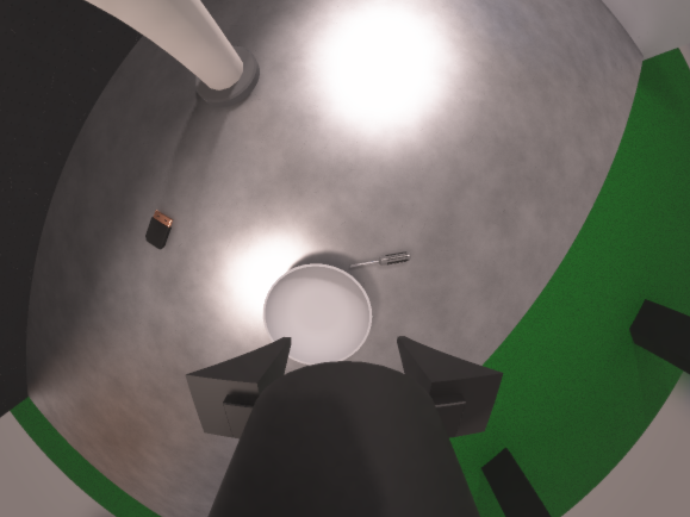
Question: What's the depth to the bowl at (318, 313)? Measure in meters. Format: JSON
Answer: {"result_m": 0.360}

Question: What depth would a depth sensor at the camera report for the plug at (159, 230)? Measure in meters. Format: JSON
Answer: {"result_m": 0.330}

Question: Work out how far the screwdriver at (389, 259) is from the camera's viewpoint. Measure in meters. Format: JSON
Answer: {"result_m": 0.342}

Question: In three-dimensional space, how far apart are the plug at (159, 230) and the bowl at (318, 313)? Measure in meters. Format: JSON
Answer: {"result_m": 0.252}

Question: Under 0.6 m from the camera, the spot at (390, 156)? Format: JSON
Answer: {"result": true}

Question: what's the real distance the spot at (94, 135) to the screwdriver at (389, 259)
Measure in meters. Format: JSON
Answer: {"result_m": 0.519}

